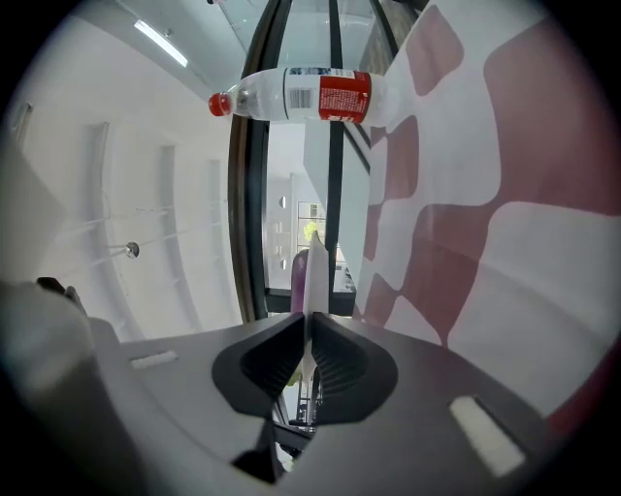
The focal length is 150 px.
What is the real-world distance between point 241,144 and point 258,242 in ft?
0.76

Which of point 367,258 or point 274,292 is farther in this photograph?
point 274,292

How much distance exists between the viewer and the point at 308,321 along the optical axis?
10.1cm

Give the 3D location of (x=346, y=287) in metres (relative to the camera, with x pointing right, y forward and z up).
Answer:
(0.100, 0.406, -0.122)

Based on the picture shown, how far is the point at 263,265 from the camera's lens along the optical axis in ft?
1.20

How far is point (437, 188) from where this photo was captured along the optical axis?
0.09 m

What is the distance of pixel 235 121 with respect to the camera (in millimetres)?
259

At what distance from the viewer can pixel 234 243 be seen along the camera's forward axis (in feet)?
1.10

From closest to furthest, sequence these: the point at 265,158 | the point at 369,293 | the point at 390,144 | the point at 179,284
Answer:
the point at 390,144
the point at 369,293
the point at 265,158
the point at 179,284

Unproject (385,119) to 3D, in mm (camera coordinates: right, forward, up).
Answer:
(96, 146, 164)

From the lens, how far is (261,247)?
1.149 ft

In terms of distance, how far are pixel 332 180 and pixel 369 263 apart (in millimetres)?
202

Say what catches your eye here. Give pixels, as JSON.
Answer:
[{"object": "eggplant", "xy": [298, 282]}, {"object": "bottle", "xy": [310, 94]}]

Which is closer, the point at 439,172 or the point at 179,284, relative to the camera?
the point at 439,172

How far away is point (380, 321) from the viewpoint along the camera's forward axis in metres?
0.17

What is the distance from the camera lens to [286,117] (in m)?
0.15

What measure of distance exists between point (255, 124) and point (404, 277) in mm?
404

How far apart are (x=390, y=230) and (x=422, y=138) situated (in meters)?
0.11
